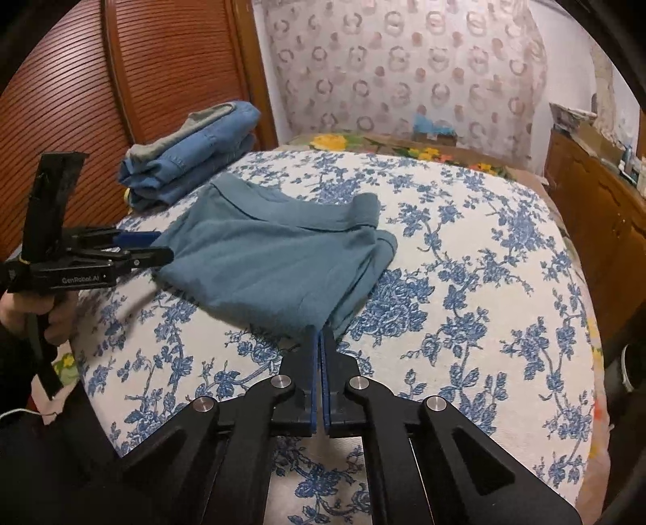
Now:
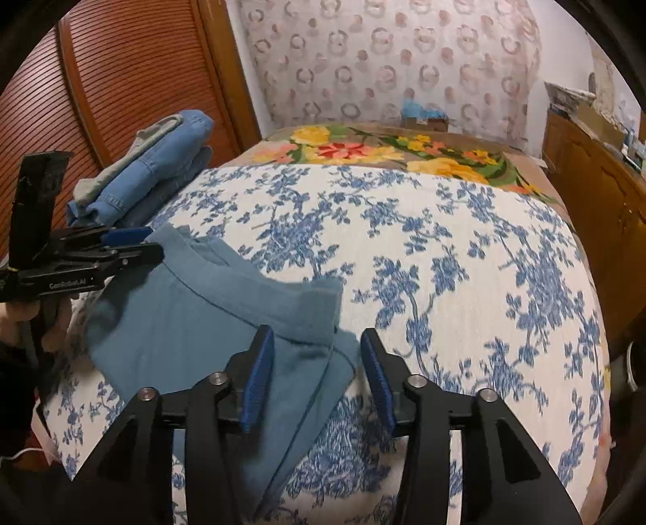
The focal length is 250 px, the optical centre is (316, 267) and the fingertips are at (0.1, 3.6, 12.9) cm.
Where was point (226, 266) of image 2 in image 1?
[288, 202]
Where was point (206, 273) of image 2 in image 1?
[268, 207]
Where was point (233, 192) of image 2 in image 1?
[282, 166]
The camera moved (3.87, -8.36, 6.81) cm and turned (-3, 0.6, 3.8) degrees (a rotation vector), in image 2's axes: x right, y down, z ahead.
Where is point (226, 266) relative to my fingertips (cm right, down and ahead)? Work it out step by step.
Match in image 1: (288, 202)
Lens distortion: small
With the camera's turn undone = (288, 202) rotated by (3, -0.6, -3.8) degrees = (280, 190)
Parallax in y = 190 - 266 = -76 px
Pixels from centre = 190 - 267 = -77 px
Depth = (focal length * move down - pixels from centre * move ahead) / parallax = (250 * (-8.36) - (-77) * 6.81) / (-76) = (-2090 - (-524.37)) / (-76) = -1565.63 / (-76) = 20.6 cm
Right of the camera: about -7.8 cm
Down from the camera: about -0.1 cm
Offset = (right, down, depth) - fingertips = (-7.8, -0.1, 20.6) - (0.1, 3.6, 12.9) = (-7.9, -3.7, 7.7) cm
Between the fingers? no
